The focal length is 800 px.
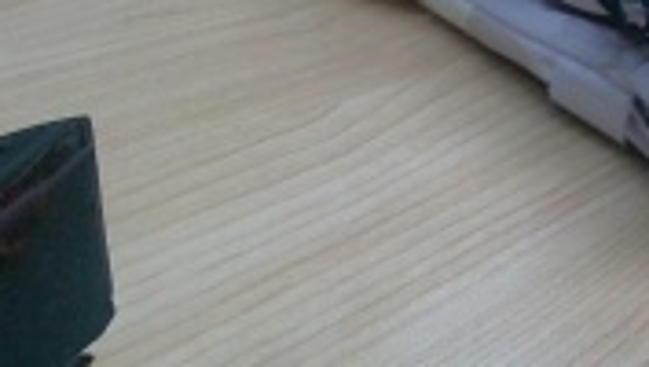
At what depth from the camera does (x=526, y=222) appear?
0.630 feet

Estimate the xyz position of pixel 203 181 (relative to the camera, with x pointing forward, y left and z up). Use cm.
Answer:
(21.5, 3.1, 0.1)

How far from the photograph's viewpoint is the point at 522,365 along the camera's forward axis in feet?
0.524

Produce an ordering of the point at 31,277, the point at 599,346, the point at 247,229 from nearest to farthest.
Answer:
the point at 31,277
the point at 599,346
the point at 247,229

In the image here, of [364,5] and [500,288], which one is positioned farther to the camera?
[364,5]

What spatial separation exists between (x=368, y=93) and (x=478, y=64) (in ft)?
0.125

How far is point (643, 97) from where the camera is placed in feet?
0.632

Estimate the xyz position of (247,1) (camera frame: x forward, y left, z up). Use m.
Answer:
(0.300, 0.028, 0.068)

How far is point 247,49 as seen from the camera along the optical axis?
0.271 metres

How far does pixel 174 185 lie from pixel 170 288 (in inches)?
1.49

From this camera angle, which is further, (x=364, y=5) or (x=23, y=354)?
(x=364, y=5)

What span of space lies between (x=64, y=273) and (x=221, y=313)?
0.320 ft

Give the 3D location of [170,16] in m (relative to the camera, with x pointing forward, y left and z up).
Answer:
(0.295, 0.055, 0.061)

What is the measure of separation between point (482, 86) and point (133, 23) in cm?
13.0

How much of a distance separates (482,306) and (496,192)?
39 millimetres

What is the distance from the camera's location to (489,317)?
17.0 centimetres

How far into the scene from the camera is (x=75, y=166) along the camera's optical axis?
0.275 ft

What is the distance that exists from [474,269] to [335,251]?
0.033 meters

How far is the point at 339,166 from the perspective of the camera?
0.709ft

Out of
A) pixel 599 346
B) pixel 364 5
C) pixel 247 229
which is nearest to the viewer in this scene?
pixel 599 346

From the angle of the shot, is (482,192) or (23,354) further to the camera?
(482,192)

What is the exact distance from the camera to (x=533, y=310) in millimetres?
170

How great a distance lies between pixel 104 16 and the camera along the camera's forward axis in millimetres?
299
